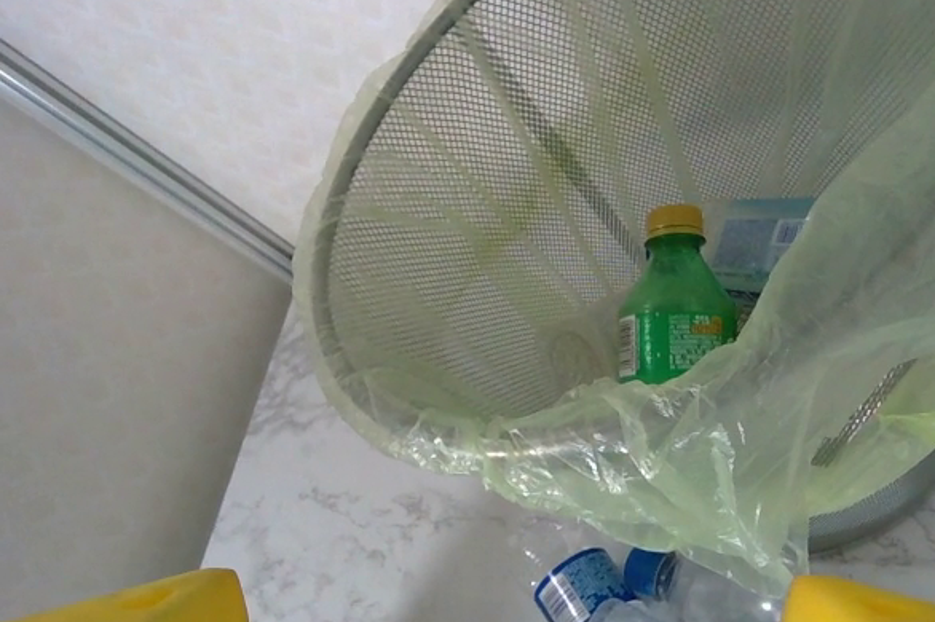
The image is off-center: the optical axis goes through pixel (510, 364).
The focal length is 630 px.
Q1. Please determine the vector pointing from the gripper's fingertips to the loose liner, with components in inches along the camera axes (x right, y down, z forward).
A1. (2.6, -1.2, 1.5)

Q2. With x right, y down, z forward as the camera axes, give the position of the green bottle relative to the gripper's fingertips in inches.
A2. (3.2, -2.4, 8.4)

